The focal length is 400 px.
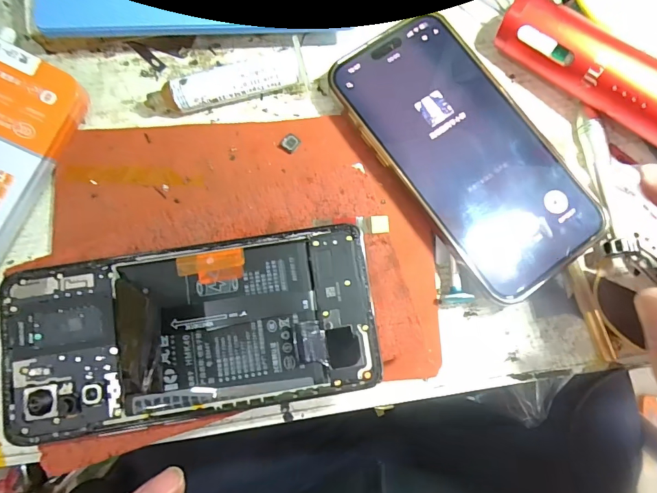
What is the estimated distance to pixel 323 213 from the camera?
0.645 ft

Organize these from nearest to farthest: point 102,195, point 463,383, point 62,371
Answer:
point 62,371 < point 463,383 < point 102,195

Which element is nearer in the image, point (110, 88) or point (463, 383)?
point (463, 383)

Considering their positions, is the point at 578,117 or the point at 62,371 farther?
the point at 578,117

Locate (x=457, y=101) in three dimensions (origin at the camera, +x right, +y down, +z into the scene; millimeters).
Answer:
(72, -80, 217)

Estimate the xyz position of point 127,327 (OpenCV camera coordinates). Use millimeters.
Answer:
(-87, 36, 188)

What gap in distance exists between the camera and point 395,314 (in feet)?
0.61

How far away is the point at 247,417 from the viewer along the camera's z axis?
21.6cm

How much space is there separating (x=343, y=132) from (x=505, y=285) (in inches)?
4.83

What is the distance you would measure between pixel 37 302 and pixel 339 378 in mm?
138

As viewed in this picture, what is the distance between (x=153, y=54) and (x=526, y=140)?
0.728ft

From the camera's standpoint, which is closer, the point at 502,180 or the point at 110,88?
the point at 502,180

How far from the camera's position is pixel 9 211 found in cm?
22.8

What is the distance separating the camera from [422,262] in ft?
0.71

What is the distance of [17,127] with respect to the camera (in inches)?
8.69

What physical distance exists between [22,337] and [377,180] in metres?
0.18

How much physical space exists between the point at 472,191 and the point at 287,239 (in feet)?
0.33

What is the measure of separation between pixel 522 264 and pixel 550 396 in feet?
0.72

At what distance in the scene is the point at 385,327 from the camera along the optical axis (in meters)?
0.19

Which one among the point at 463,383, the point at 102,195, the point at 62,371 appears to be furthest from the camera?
the point at 102,195

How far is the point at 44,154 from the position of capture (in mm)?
226

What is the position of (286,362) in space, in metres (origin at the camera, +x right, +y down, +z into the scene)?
(-0.018, 0.051, 0.181)

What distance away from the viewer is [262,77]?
0.23 meters
